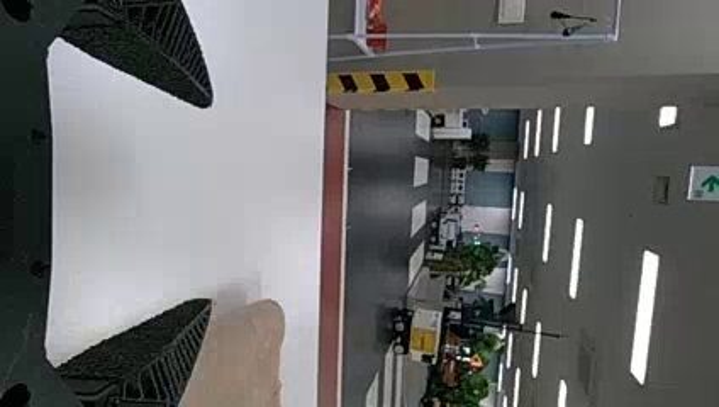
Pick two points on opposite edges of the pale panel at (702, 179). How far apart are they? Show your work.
Real span: about 22.4 cm
Opposite edges: (702, 167), (702, 200)
Span in pixels = 200 - 167 = 33 px
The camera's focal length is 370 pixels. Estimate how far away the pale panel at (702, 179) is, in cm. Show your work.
Depth = focal length * real span / span in pixels = 370 * 22.4 / 33 = 251.2 cm
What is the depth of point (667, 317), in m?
3.127
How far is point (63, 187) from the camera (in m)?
0.228
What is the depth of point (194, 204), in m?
0.328
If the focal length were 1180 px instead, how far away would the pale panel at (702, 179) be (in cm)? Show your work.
Depth = focal length * real span / span in pixels = 1180 * 22.4 / 33 = 801.0 cm
